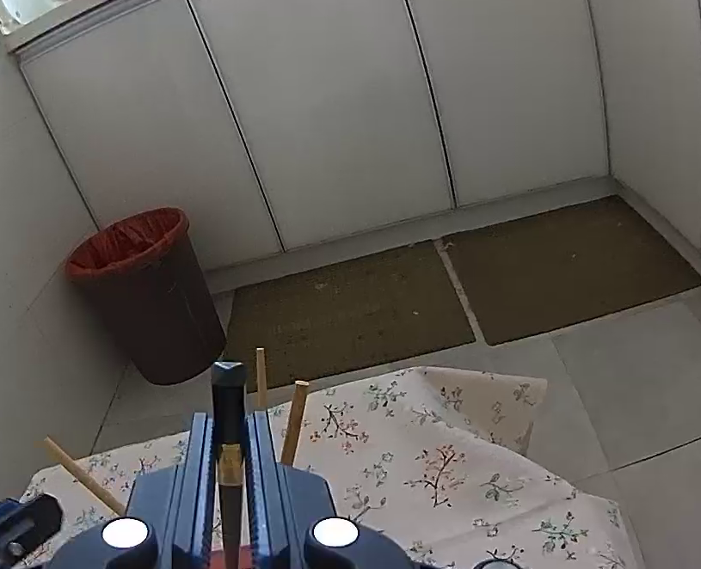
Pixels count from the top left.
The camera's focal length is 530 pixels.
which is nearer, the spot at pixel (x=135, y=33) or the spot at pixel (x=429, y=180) The spot at pixel (x=135, y=33) is the nearer one.
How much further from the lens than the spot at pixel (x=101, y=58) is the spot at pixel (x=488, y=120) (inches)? That's about 5.8 in.
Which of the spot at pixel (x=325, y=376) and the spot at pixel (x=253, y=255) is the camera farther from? The spot at pixel (x=253, y=255), I'd say.
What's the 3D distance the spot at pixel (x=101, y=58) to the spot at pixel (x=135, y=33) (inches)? Looks like 3.5 in.
